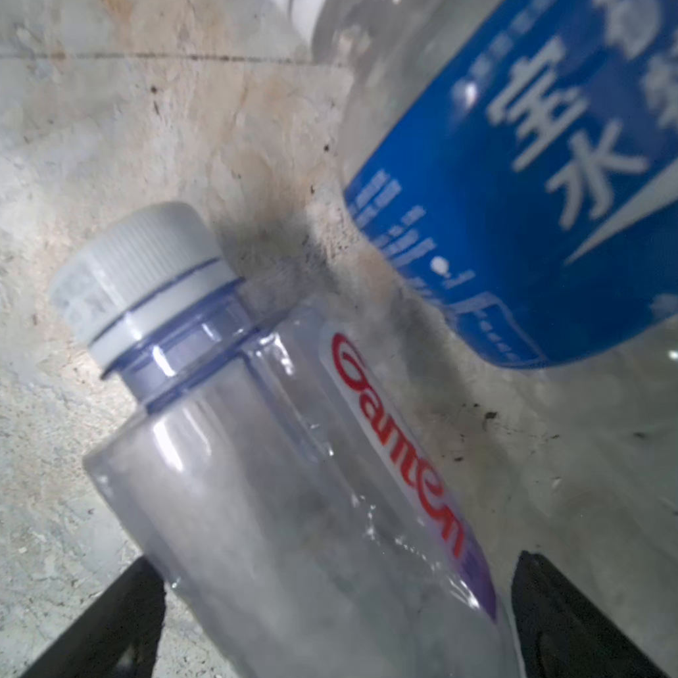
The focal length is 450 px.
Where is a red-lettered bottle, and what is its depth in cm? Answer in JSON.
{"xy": [267, 477], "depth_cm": 7.3}
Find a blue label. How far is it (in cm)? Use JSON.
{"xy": [587, 168], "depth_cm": 5.7}
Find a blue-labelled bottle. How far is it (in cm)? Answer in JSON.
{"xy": [596, 69], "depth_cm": 5.5}
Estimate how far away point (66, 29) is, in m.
0.108
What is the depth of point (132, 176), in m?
0.114
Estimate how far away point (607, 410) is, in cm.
13.0
